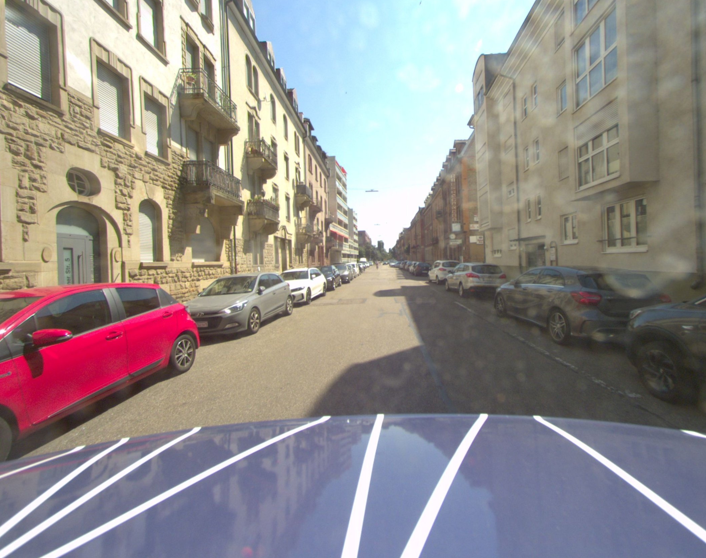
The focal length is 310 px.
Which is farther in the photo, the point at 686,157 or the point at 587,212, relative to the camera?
the point at 587,212

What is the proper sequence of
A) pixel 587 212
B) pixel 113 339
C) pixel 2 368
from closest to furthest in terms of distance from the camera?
pixel 2 368 < pixel 113 339 < pixel 587 212

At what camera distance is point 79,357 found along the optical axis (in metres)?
3.50

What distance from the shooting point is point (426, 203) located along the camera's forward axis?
61.0 m

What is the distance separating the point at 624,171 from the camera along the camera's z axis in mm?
7592

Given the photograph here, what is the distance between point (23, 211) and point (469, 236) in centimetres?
2942

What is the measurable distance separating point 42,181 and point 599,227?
1557 cm

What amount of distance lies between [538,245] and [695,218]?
7972 millimetres

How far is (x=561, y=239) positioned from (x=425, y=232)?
172 ft

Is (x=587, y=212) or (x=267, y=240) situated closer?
(x=587, y=212)

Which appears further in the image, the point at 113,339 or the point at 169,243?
the point at 169,243

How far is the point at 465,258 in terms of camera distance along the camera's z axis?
29784mm

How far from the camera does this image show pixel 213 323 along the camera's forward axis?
6884 millimetres

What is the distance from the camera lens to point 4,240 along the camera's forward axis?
6.61 meters

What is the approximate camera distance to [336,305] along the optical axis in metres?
12.5

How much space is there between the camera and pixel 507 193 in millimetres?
17991

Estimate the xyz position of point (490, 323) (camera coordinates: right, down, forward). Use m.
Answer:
(3.69, 1.17, 7.85)

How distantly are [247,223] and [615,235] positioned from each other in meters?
17.0

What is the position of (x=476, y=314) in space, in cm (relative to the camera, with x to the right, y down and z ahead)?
(391, 110, 929)

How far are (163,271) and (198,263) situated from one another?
251cm

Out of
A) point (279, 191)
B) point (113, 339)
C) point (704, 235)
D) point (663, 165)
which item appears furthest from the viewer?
point (279, 191)

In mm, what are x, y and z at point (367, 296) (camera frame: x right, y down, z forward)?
(788, 817, 14360)

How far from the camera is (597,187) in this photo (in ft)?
29.1
